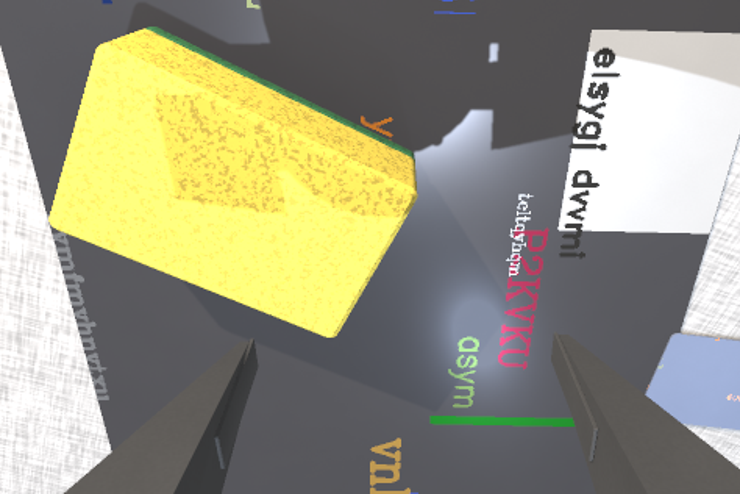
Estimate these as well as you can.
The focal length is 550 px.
- Along the direction of approach, how far does the sponge lie ahead of the tips? No need to be exact.
- 6 centimeters
- Should the TCP slide left or right to align with pixel [355, 39]?
- left
- Horizontal alignment with the card requires moving which way, left or right?
- right
